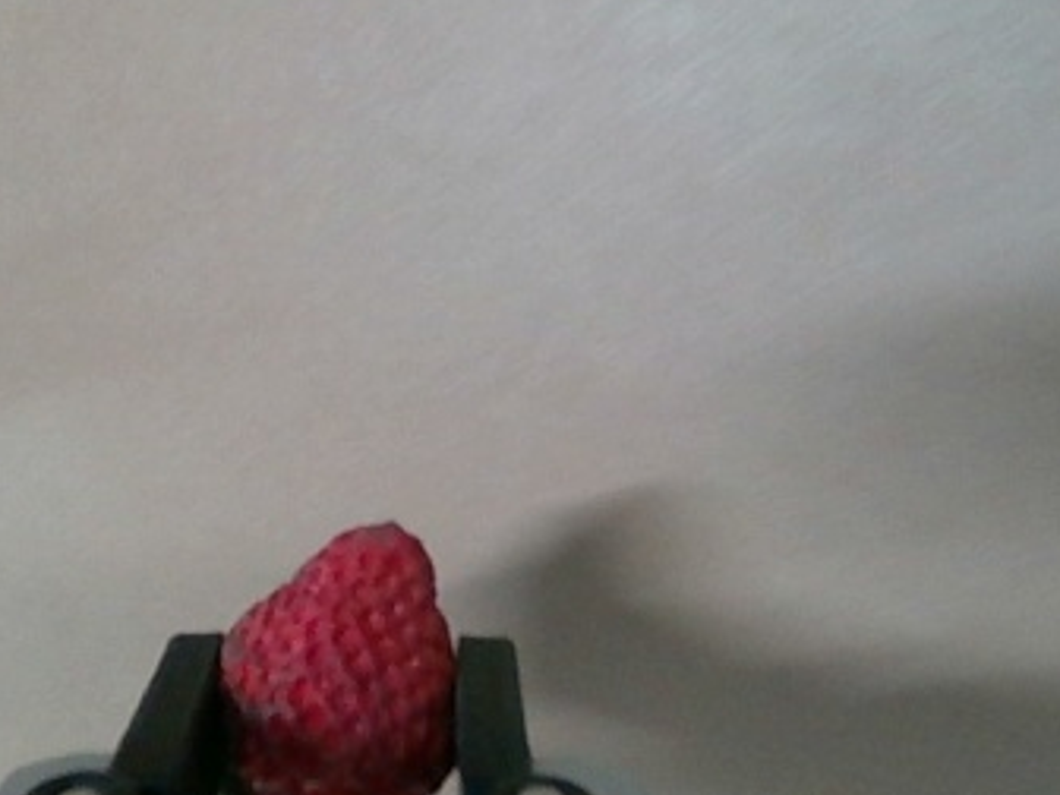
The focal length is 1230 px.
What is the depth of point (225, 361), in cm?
21.6
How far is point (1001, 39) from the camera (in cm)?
15.4
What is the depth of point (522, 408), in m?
0.190
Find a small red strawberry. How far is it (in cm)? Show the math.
Pixel: (339, 664)
Endpoints: (232, 706), (452, 682)
Size in the image = √((452 - 232)² + (706 - 682)²) = 221 px
True size ≈ 2.6 cm
Depth = focal length × true size / size in the image = 1230 × 2.6 / 221 = 14.5 cm
